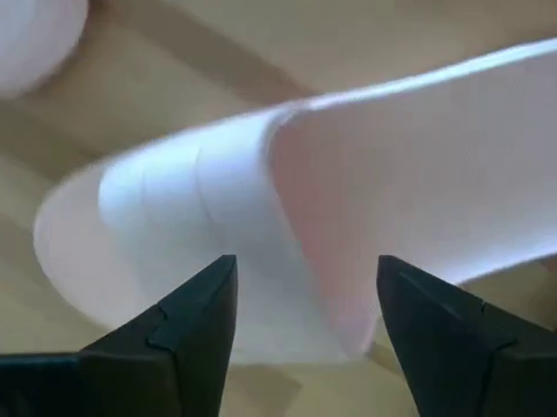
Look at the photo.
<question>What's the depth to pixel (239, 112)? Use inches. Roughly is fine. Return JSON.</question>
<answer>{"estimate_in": 6}</answer>
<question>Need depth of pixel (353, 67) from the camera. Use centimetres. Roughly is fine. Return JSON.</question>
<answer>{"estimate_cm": 15}</answer>
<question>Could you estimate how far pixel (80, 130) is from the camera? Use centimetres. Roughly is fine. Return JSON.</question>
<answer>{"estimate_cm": 17}</answer>
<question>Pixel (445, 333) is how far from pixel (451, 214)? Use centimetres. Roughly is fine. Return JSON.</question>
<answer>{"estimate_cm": 10}</answer>
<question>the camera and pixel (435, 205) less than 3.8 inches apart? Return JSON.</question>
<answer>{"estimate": false}</answer>
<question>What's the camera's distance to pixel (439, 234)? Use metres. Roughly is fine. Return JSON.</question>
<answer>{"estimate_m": 0.17}</answer>
